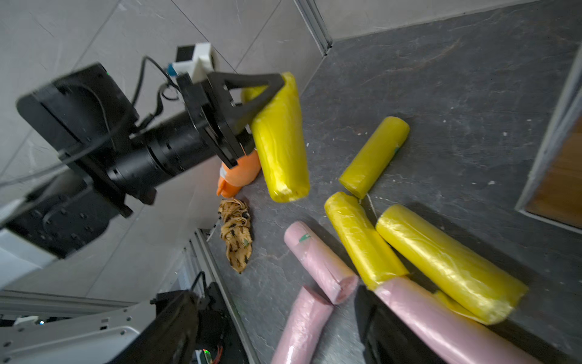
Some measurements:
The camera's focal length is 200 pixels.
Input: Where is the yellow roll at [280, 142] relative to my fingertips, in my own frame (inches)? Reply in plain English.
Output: 0.1 inches left, 1.3 inches up and 5.1 inches forward, gripper frame.
